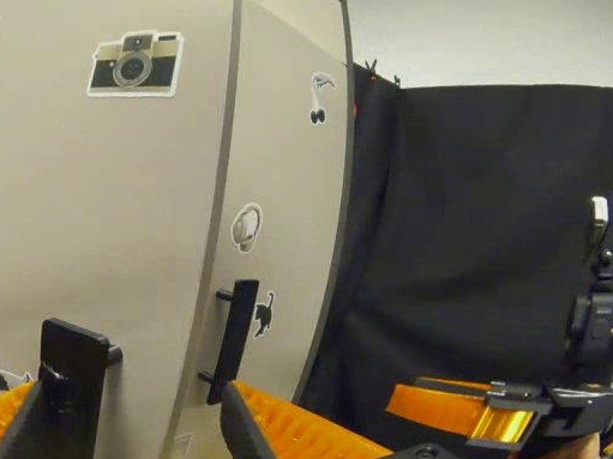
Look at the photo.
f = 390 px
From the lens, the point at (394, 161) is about 1270 mm away.
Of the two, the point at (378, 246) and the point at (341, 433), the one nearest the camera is the point at (341, 433).
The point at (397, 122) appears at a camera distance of 1273 mm.
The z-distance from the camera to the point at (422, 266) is 1263 mm.
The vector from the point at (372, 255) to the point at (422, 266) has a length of 214 mm.
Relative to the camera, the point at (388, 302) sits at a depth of 1185 mm.
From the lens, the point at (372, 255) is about 1186 mm away.
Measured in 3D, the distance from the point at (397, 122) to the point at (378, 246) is 473 mm.
